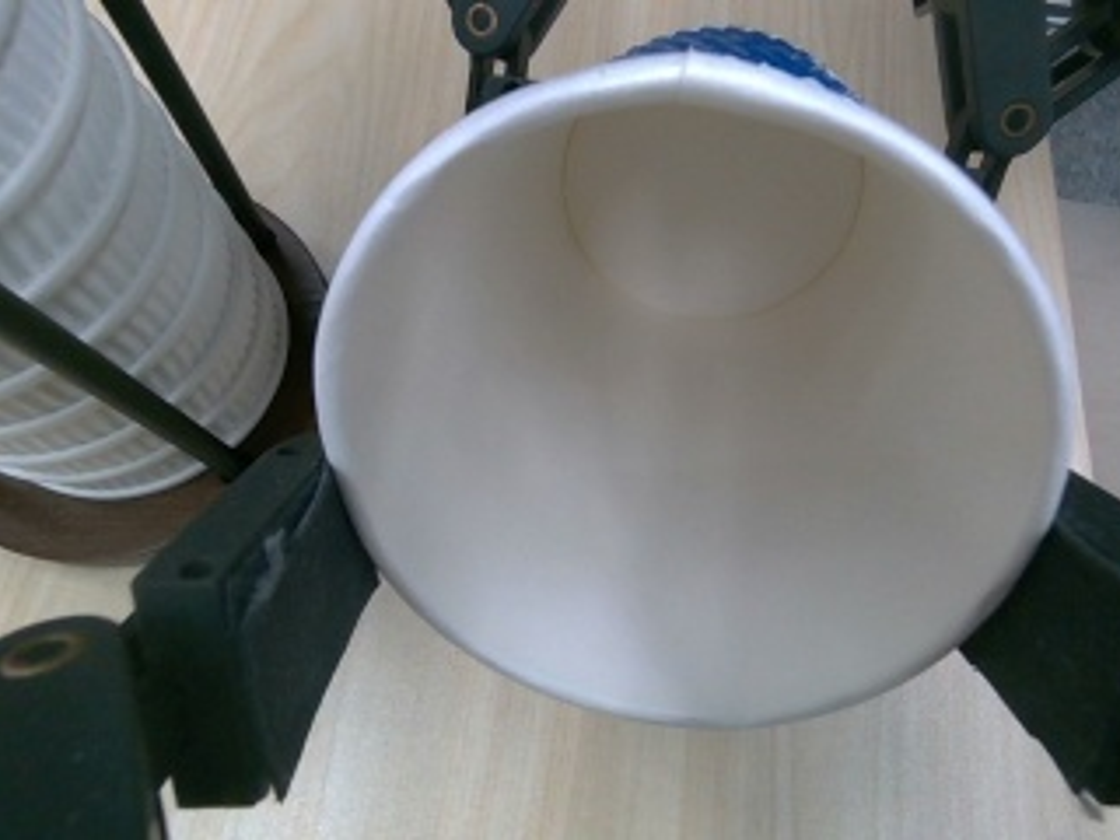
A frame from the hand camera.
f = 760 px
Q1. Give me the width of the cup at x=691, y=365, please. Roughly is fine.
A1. 7 cm.

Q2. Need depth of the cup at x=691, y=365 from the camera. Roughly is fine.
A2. 13 cm.

